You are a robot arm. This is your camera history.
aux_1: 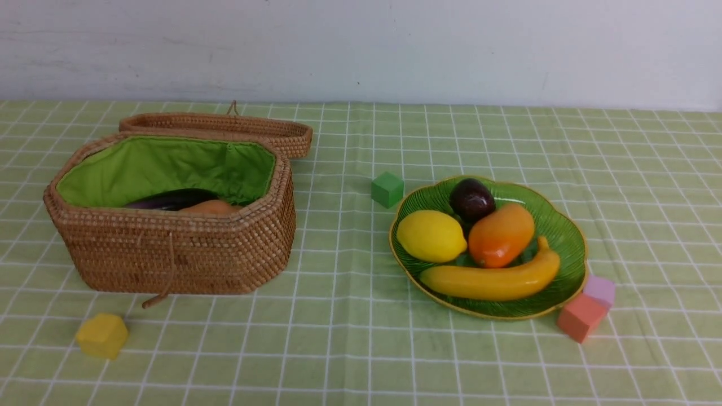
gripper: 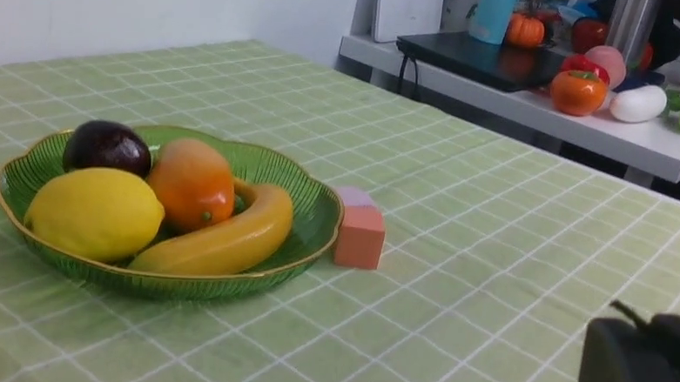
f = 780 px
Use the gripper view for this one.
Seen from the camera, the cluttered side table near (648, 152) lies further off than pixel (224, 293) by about 23.8 in.
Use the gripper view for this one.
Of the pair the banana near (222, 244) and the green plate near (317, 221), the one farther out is the green plate.
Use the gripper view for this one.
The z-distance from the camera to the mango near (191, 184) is 22.2 in.
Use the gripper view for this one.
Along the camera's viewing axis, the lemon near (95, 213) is 19.8 in out.
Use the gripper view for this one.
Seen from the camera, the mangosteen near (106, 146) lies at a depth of 22.3 in.
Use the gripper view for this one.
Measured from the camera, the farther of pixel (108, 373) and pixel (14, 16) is pixel (14, 16).
